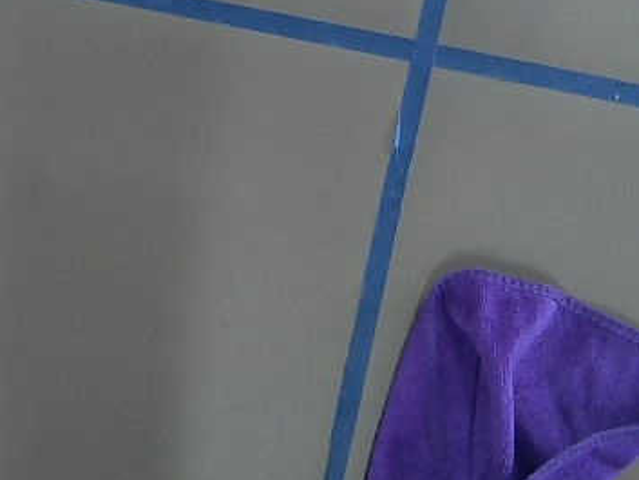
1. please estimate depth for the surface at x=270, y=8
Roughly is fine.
Approx. 372 millimeters
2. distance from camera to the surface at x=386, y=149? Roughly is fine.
Approx. 380 millimeters
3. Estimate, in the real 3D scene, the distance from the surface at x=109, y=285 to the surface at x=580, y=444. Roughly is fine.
Approx. 214 millimeters
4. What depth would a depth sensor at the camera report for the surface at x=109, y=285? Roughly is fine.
Approx. 375 millimeters
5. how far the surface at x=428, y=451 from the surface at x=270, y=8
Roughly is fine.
Approx. 210 millimeters
